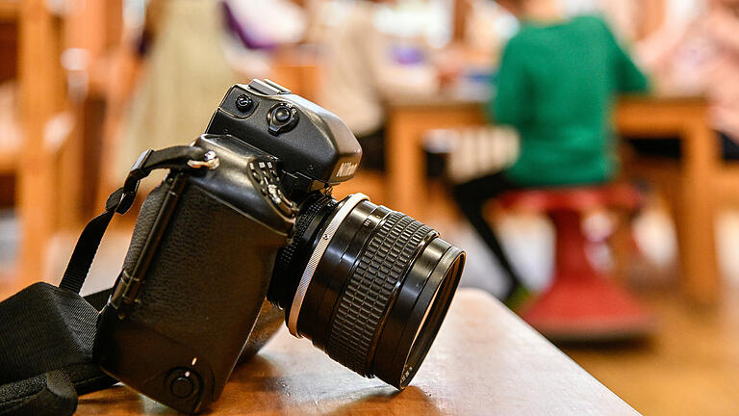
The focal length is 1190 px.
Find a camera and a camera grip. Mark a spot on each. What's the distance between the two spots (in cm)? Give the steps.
Camera: at (271, 259), depth ≈ 48.9 cm
Camera grip: at (188, 298), depth ≈ 47.6 cm
Offset across the image ≈ 3.6 cm
Depth offset = 48.9 - 47.6 = 1.3 cm
Total distance = sqrt(offset across the image^2 + depth offset^2) = sqrt(3.6^2 + 1.3^2) = 3.8 cm
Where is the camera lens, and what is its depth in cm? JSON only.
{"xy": [366, 284], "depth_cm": 50.9}
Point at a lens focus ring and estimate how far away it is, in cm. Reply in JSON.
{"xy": [372, 291], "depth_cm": 50.8}
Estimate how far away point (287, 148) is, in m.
0.511
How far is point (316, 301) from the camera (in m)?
0.515
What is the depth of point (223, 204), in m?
0.472
